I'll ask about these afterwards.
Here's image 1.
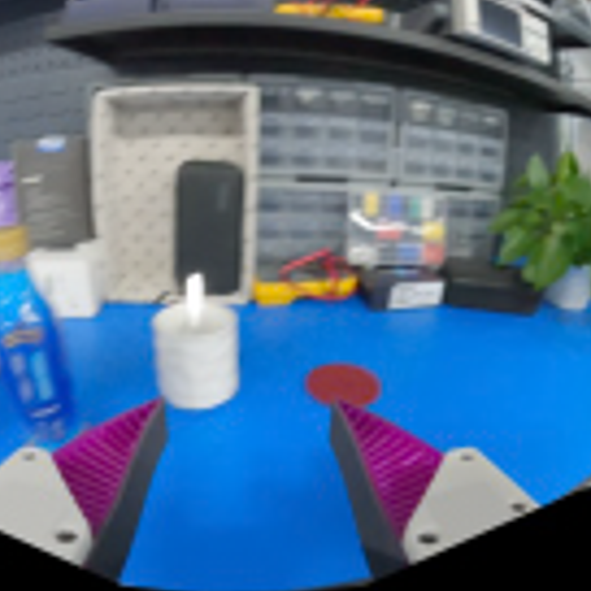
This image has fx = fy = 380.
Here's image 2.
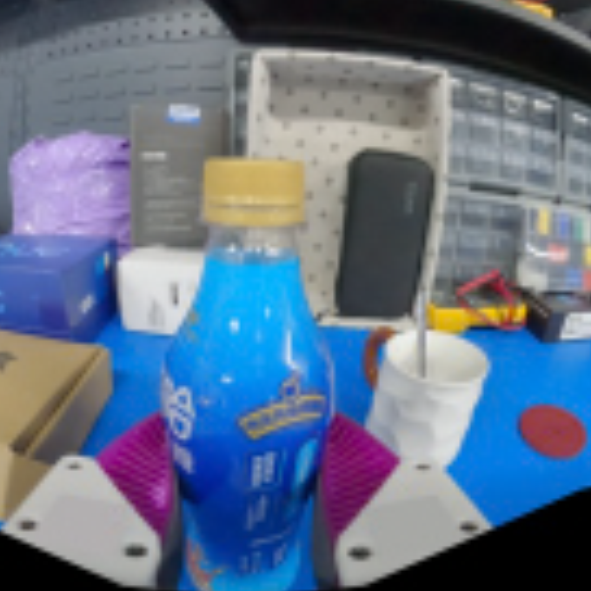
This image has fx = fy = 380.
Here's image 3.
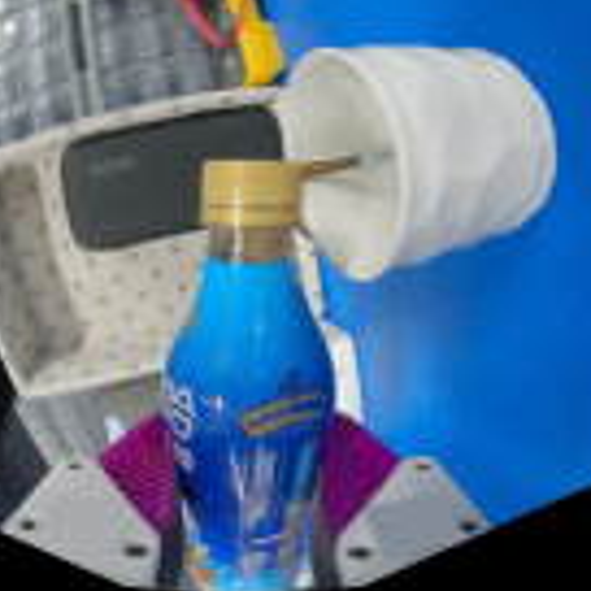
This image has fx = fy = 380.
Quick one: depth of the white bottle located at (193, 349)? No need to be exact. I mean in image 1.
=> Approximately 35 centimeters.
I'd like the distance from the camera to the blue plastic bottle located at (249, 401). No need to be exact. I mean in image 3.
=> The camera is 9 centimeters from the blue plastic bottle located at (249, 401).
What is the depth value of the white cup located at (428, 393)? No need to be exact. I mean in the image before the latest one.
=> It's 23 centimeters away.
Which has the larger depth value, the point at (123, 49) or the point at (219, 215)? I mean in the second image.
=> The point at (123, 49).
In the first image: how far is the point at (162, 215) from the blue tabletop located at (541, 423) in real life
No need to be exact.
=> Looks like 66 centimeters.
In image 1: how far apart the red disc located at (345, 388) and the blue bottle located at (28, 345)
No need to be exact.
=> Roughly 33 centimeters in a straight line.
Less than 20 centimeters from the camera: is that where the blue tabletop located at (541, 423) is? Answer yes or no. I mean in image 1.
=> no
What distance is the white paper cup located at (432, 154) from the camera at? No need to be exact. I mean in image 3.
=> 10 centimeters, roughly.
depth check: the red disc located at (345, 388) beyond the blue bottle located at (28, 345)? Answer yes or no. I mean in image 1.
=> yes
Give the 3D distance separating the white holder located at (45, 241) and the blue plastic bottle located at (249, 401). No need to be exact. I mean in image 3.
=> About 38 centimeters apart.
